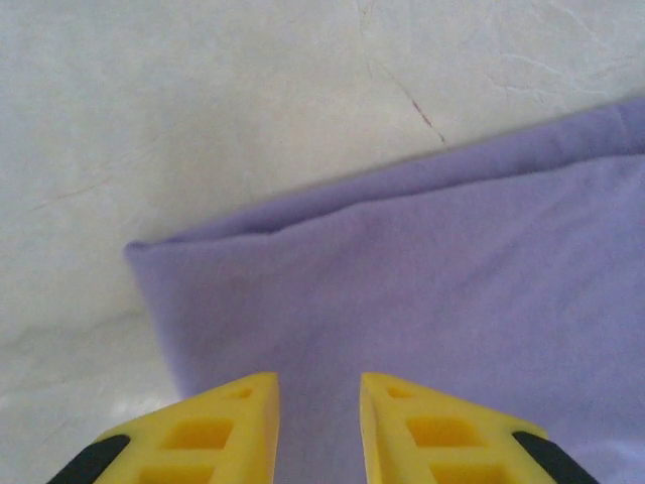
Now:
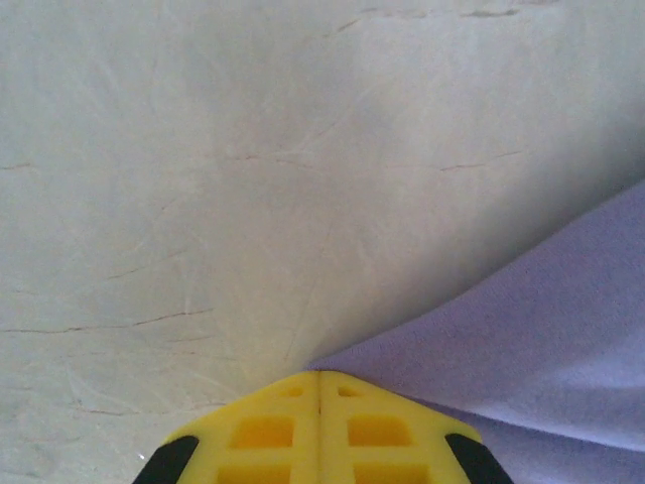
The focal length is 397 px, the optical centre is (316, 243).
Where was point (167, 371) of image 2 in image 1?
out of view
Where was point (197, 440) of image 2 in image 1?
on the gripper
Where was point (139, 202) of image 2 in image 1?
out of view
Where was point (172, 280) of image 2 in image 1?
out of view
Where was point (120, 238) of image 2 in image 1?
out of view
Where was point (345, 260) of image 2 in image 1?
out of view
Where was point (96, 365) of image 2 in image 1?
out of view
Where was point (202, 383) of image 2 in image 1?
out of view
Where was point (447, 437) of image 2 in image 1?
on the gripper
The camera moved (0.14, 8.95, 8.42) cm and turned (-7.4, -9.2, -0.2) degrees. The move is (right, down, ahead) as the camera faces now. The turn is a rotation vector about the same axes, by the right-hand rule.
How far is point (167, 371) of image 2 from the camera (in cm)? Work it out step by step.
In image 1: out of view, so can't triangulate
Depth ≈ 8.8 cm
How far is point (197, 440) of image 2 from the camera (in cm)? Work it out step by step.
In image 1: it moves with the camera, so can't triangulate
Depth ≈ 6.2 cm
